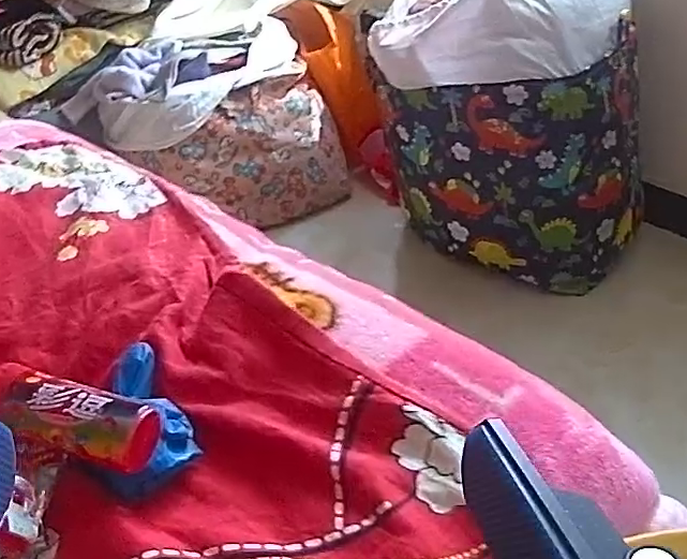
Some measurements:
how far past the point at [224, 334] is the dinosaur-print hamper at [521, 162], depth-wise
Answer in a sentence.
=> Behind the point at [224, 334], at a greater camera distance, sits the dinosaur-print hamper at [521, 162], by 74.6 cm.
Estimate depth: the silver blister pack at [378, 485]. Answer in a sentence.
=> I can't spot any silver blister pack.
